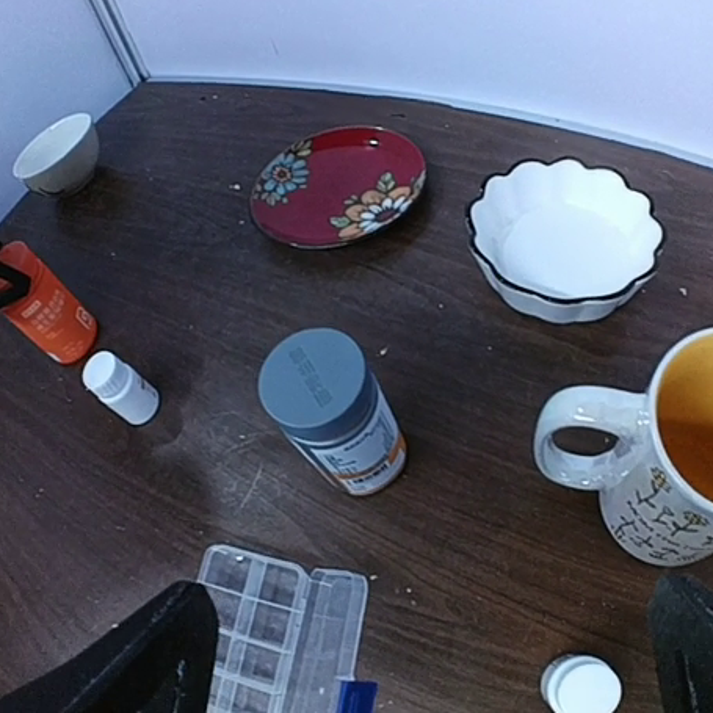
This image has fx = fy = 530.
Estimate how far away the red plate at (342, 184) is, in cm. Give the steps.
Real size: about 15.5 cm
Edge pixels: (255, 218), (422, 155)
Size in the image = sqrt((422 - 255)^2 + (218 - 155)^2) = 178 px
Distance = focal length * real size / size in the image = 530 * 15.5 / 178 = 46.2 cm
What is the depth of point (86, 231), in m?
0.49
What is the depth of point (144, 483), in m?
0.33
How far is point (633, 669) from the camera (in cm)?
23.6
